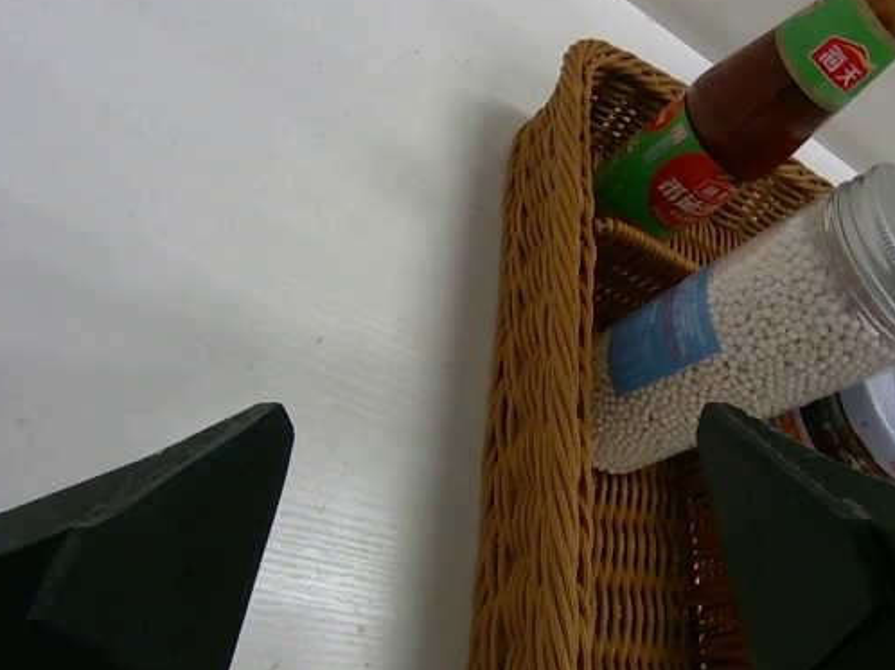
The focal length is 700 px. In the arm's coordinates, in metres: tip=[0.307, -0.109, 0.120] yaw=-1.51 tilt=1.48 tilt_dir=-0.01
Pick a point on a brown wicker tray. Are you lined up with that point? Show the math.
Brown wicker tray: at (608, 654)
Spot straight below the gripper: (307, 545)
Offset right in the image ≈ 0.117 m
Offset up in the image ≈ -0.024 m
Image right, in the arm's axes = (cos(yaw), sin(yaw)) = (cos(-1.51), sin(-1.51)) = (0.061, -0.998)
Image up, in the arm's axes = (-sin(yaw), cos(yaw)) = (0.998, 0.061)
Move = offset right × image right + offset up × image up = 0.117 × (0.061, -0.998) + (-0.024) × (0.998, 0.061) = (-0.017, -0.118) m
Target = tip + move = (0.307, -0.109) + (-0.017, -0.118) = (0.290, -0.227) m
Distance to move = √((-0.017)² + (-0.118)²) = 0.119 m
Lined up (within 0.02 m)? 0.119 ≥ 0.02, so no
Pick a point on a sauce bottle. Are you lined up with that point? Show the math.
Sauce bottle: at (755, 106)
Spot straight below the gripper: (307, 545)
Offset right in the image ≈ 0.112 m
Offset up in the image ≈ 0.163 m
Image right, in the arm's axes = (cos(yaw), sin(yaw)) = (cos(-1.51), sin(-1.51)) = (0.061, -0.998)
Image up, in the arm's axes = (-sin(yaw), cos(yaw)) = (0.998, 0.061)
Move = offset right × image right + offset up × image up = 0.112 × (0.061, -0.998) + 0.163 × (0.998, 0.061) = (0.170, -0.102) m
Target = tip + move = (0.307, -0.109) + (0.170, -0.102) = (0.477, -0.211) m
Distance to move = √(0.170² + (-0.102)²) = 0.198 m
Lined up (within 0.02 m)? 0.198 ≥ 0.02, so no
